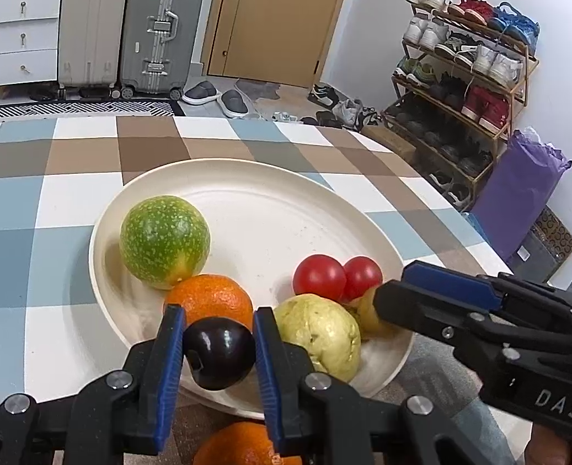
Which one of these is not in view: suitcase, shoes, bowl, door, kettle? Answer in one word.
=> kettle
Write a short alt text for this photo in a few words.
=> Gripper holding dark fruit over bowl
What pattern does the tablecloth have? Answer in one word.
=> checkered
How much depth separates the surface at (325, 283) from the cream plate near (284, 191)? Report lengths in inches.
=> About 3.7 in further away.
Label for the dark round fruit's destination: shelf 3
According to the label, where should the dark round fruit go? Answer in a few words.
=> shelf 3
For my depth test, please say which of the shoe rack near (466, 64) and the surface at (181, 215) is the farther object.
=> The more distant is the shoe rack near (466, 64).
